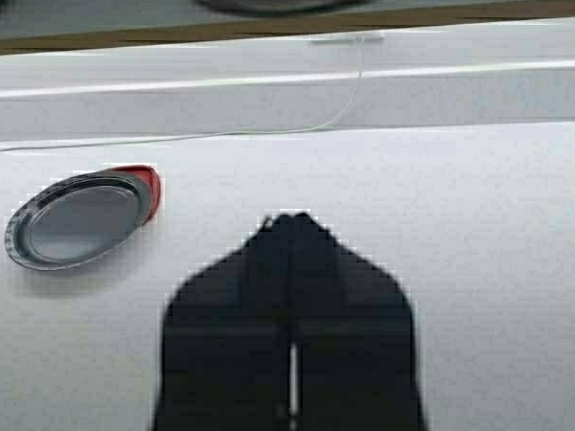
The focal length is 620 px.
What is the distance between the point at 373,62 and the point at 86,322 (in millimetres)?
515

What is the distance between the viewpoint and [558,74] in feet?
2.627

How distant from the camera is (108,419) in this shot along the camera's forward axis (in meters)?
0.631

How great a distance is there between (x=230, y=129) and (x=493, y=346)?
53.9 centimetres

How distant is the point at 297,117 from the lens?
0.932m

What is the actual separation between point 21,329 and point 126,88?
408 mm

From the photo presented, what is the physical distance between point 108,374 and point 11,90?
585 mm

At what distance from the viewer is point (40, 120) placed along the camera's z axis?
1052 mm

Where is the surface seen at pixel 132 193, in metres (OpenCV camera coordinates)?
(-0.221, -0.031, 0.882)

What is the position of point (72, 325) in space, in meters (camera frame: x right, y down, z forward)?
(-0.253, 0.130, 0.732)

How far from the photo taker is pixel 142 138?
1016 millimetres

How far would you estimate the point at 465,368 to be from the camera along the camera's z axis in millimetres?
610

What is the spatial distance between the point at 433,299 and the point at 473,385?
0.114 m

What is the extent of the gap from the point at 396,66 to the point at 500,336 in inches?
16.27

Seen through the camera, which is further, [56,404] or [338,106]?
[338,106]

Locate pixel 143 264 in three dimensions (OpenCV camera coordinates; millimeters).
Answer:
(-184, 63, 791)

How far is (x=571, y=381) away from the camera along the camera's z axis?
58.1 centimetres

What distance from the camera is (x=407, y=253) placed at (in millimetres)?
736

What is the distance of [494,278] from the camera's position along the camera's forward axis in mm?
687

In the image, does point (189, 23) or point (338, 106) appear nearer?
point (189, 23)
